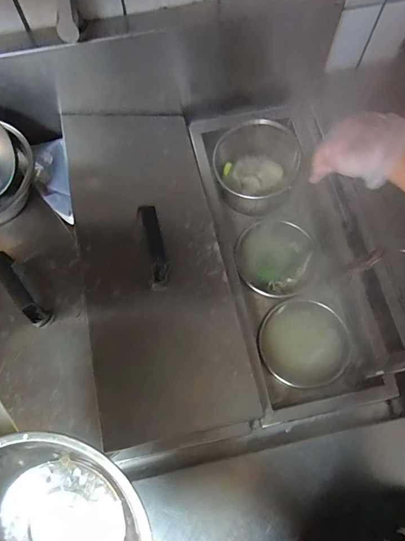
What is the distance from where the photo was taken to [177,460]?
447 mm

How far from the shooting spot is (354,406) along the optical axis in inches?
19.89

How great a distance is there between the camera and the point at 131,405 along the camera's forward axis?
459mm

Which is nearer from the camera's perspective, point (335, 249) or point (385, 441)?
point (385, 441)

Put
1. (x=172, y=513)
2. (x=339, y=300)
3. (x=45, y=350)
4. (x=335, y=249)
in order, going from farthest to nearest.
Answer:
(x=335, y=249)
(x=339, y=300)
(x=45, y=350)
(x=172, y=513)

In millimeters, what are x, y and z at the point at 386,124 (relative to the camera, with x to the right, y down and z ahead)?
(209, -158, 425)

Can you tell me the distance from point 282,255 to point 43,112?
1.670ft

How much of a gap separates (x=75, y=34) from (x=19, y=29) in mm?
123

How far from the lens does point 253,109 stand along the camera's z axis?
28.61 inches

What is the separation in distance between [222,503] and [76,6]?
0.740m

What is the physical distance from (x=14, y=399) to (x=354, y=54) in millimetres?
866

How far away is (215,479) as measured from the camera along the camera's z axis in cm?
44.1

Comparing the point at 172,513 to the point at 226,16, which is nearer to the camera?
the point at 172,513

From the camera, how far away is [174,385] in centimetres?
48.0

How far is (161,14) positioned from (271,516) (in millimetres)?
769

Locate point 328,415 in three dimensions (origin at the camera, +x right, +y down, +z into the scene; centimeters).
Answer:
(19.5, 22.6, 50.1)

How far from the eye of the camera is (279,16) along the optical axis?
25.34 inches

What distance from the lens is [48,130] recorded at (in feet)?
2.266

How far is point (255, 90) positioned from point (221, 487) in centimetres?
68.6

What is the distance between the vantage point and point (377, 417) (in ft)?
1.669

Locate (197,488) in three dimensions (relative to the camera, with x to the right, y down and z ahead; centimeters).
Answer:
(-0.7, 30.6, 43.5)

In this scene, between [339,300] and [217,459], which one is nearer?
[217,459]

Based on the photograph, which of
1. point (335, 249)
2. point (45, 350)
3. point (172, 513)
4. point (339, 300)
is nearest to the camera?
point (172, 513)
